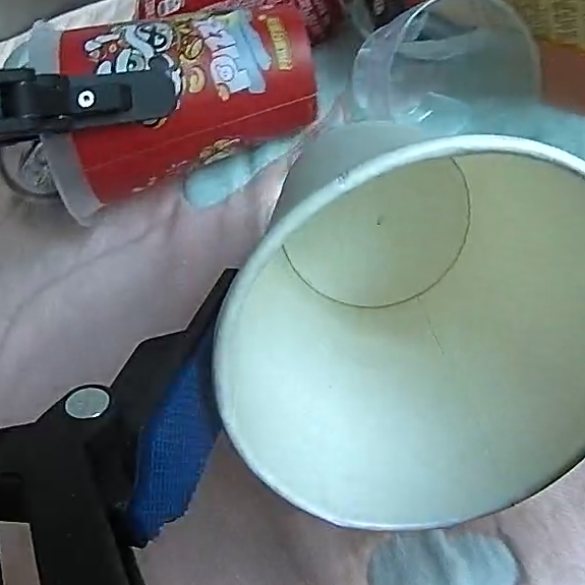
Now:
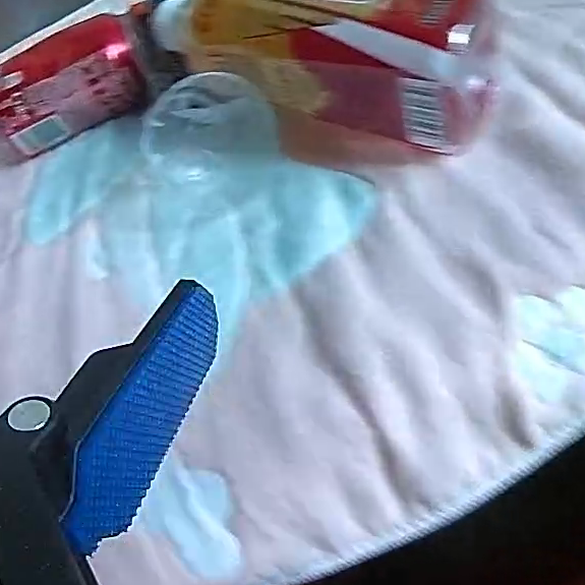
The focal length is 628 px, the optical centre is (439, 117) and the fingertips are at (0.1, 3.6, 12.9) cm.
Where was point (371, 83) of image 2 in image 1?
out of view
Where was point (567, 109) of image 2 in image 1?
out of view
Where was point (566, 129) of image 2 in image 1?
out of view
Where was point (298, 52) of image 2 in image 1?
out of view
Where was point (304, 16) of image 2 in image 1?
out of view
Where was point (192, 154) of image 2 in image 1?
[415, 97]
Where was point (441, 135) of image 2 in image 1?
out of view
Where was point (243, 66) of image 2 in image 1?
out of view
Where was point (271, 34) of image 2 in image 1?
out of view
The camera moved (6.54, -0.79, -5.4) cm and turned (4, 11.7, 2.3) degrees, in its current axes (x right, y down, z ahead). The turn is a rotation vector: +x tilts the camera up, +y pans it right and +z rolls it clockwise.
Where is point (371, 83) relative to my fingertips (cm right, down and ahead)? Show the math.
Same point in image 1: out of view, so can't triangulate
Estimated depth: about 25.3 cm
Right of the camera = (x - centre x) * depth / focal length = (371 - 439) * 25.3 / 628 = -2.7 cm
Down from the camera = (y - centre y) * depth / focal length = (83 - 117) * 25.3 / 628 = -1.4 cm
From the fingertips = (right, down, depth) - fingertips = (-2.7, -1.4, 25.3) - (0.1, 3.6, 12.9) = (-2.8, -5.0, 12.4) cm
Is that point where the fingertips would close? no
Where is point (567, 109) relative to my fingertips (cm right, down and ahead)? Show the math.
Same point in image 1: out of view, so can't triangulate
Estimated depth: about 28.3 cm
Right of the camera = (x - centre x) * depth / focal length = (567 - 439) * 28.3 / 628 = 5.8 cm
Down from the camera = (y - centre y) * depth / focal length = (109 - 117) * 28.3 / 628 = -0.4 cm
From the fingertips = (right, down, depth) - fingertips = (5.8, -0.4, 28.3) - (0.1, 3.6, 12.9) = (5.7, -4.0, 15.4) cm
Is that point where the fingertips would close? no
